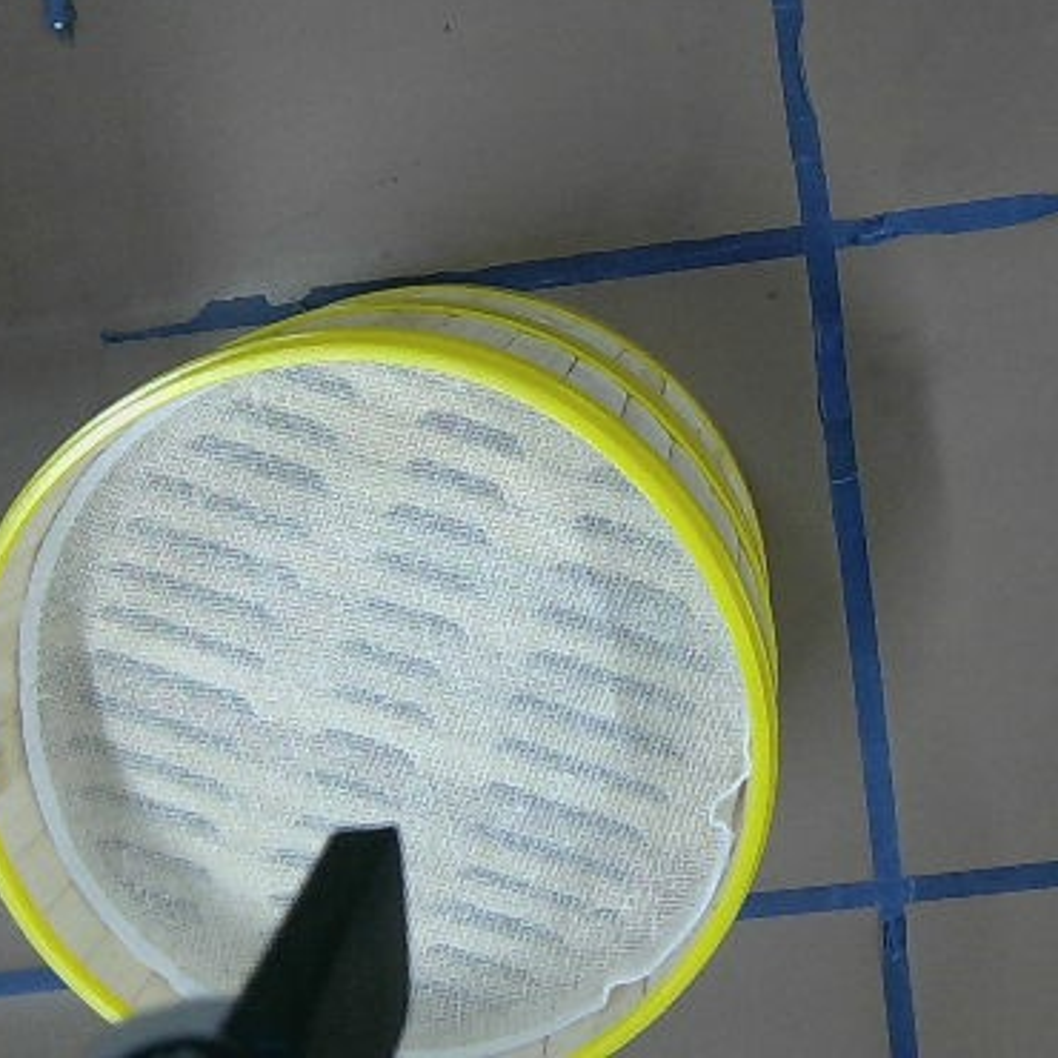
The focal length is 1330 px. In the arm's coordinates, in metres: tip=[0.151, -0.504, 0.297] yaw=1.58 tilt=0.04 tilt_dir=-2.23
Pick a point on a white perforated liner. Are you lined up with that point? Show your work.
White perforated liner: at (347, 593)
Spot straight below the gripper: (765, 462)
Offset right in the image ≈ -0.121 m
Offset up in the image ≈ -0.022 m
Image right, in the arm's axes = (cos(yaw), sin(yaw)) = (cos(1.58), sin(1.58)) = (-0.009, 1.000)
Image up, in the arm's axes = (-sin(yaw), cos(yaw)) = (-1.000, -0.009)
Move = offset right × image right + offset up × image up = -0.121 × (-0.009, 1.000) + (-0.022) × (-1.000, -0.009) = (0.023, -0.121) m
Target = tip + move = (0.151, -0.504) + (0.023, -0.121) = (0.174, -0.625) m
Length of the move = √(0.023² + (-0.121)²) = 0.123 m
Lined up (within 0.02 m)? 0.123 ≥ 0.02, so no
